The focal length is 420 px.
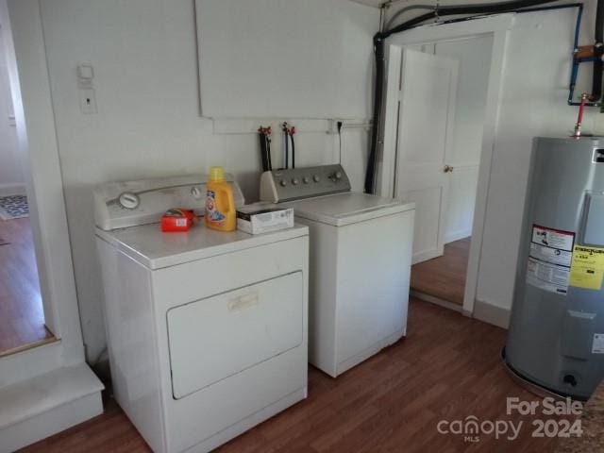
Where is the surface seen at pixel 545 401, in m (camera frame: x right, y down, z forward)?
(1.21, 0.87, 2.08)

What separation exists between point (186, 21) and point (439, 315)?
2485 millimetres

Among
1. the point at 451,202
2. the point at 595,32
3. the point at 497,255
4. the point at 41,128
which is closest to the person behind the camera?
the point at 41,128

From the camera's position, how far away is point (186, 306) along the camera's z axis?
5.05ft

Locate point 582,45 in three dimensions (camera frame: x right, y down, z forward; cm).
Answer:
(150, -97, 224)

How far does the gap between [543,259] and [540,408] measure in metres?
0.73

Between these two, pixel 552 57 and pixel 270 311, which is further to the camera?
pixel 552 57

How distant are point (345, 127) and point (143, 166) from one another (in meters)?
1.55

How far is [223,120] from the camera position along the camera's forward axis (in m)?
2.39

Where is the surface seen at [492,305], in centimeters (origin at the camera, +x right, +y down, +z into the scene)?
(129, 54, 284)

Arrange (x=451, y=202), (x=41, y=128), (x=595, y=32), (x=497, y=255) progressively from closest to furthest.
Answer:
(x=41, y=128) → (x=595, y=32) → (x=497, y=255) → (x=451, y=202)

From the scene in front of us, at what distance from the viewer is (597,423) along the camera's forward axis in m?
0.71

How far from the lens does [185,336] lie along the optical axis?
1.56 m

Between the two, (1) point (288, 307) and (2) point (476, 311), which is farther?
(2) point (476, 311)

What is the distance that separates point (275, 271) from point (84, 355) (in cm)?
112

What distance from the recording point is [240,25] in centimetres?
236

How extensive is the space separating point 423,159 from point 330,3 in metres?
1.48

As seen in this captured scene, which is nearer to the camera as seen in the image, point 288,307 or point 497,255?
point 288,307

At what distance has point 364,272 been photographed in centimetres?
224

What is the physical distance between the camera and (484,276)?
286 centimetres

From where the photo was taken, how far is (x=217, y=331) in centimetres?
165

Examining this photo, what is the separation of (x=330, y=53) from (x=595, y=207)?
6.12 ft

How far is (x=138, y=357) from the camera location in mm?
1691
